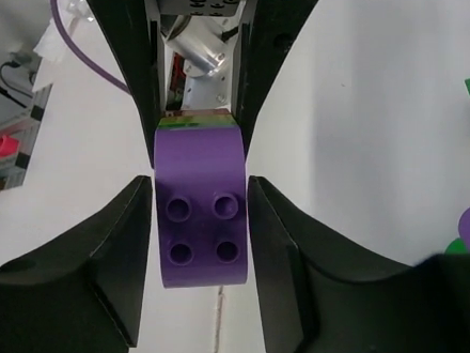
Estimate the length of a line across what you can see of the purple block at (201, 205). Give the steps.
Actual size ≈ 6.7 cm
Opposite edges: (196, 112), (206, 286)
Size in the image = √((206 - 196)² + (286 - 112)²) = 174 px
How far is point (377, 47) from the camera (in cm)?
43.0
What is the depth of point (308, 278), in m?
0.068
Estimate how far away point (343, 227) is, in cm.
37.8
